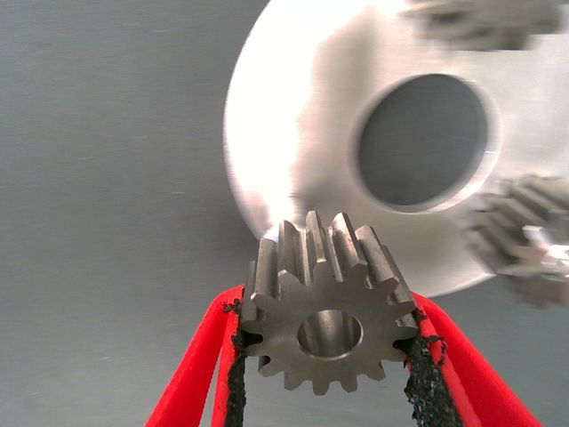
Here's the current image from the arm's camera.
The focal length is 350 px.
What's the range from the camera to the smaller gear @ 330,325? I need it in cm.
8.9 cm
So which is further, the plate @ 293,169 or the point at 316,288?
The plate @ 293,169
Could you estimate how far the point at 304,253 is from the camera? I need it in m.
0.083 m
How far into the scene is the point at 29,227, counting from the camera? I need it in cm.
14.2 cm
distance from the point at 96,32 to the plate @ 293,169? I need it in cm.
7.9 cm
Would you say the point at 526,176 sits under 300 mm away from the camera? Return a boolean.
True
